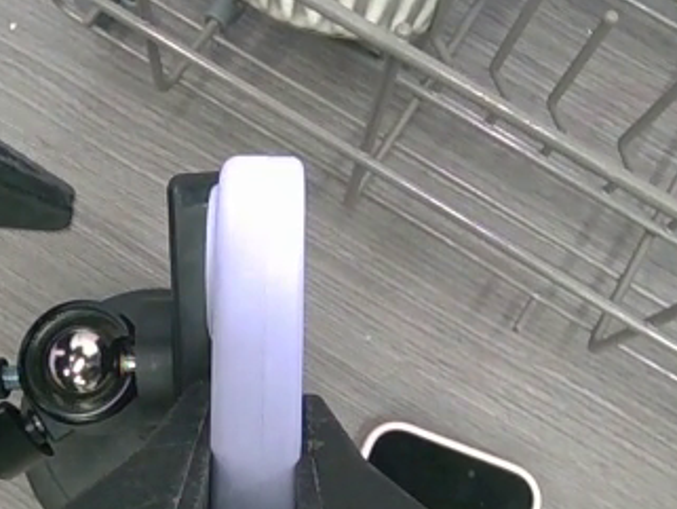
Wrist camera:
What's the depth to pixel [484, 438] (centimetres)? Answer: 34.8 centimetres.
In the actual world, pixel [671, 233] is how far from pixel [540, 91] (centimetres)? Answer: 8.9 centimetres.
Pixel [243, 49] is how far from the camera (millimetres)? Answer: 387 millimetres.
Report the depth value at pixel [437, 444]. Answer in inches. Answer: 13.2 inches.
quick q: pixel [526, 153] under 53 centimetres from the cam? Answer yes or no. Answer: Yes.
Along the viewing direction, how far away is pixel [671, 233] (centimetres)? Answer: 36.0 centimetres.
